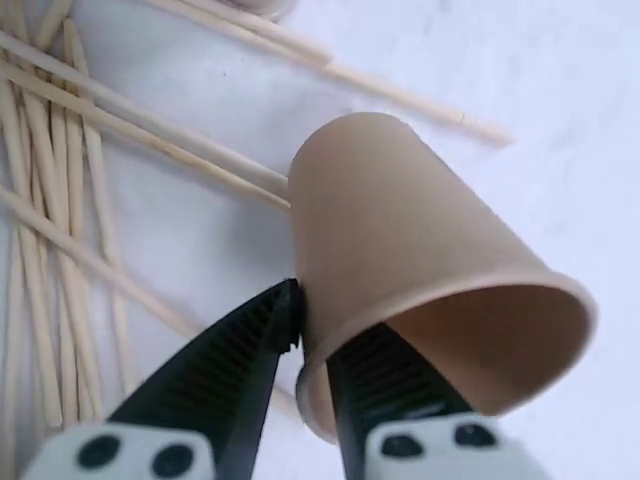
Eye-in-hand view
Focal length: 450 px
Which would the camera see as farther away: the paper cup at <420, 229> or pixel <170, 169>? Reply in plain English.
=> pixel <170, 169>
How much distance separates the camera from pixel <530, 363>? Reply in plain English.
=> The depth is 141 mm.
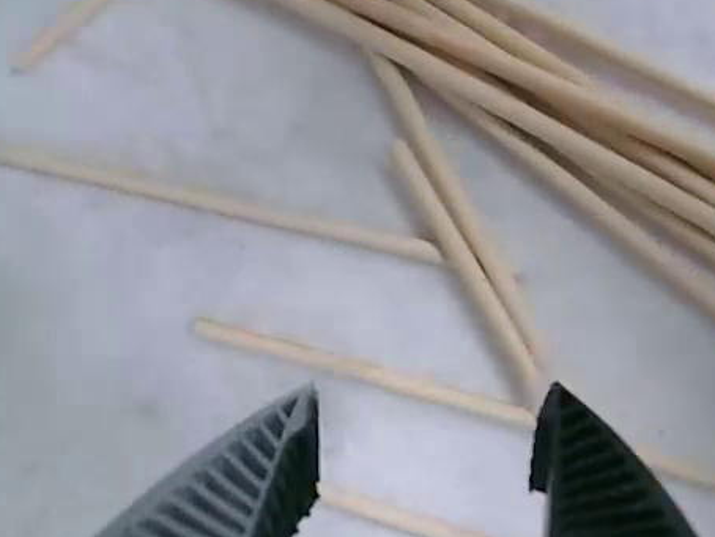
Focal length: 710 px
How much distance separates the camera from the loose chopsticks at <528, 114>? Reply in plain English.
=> The depth is 190 mm.
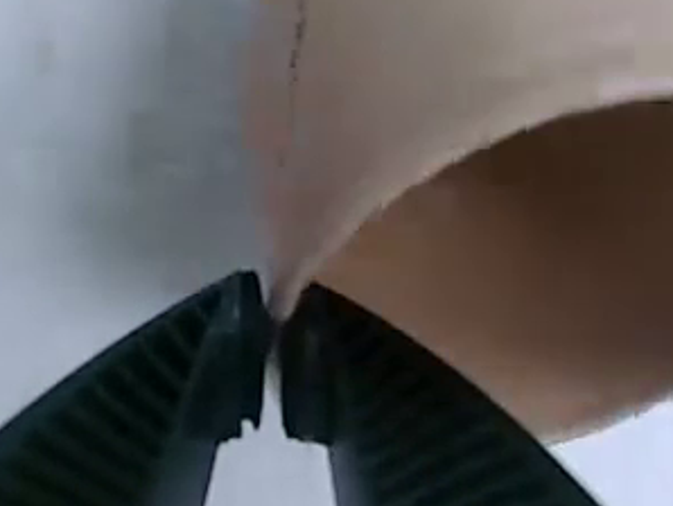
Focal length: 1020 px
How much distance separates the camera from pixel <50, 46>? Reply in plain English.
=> The depth is 185 mm.
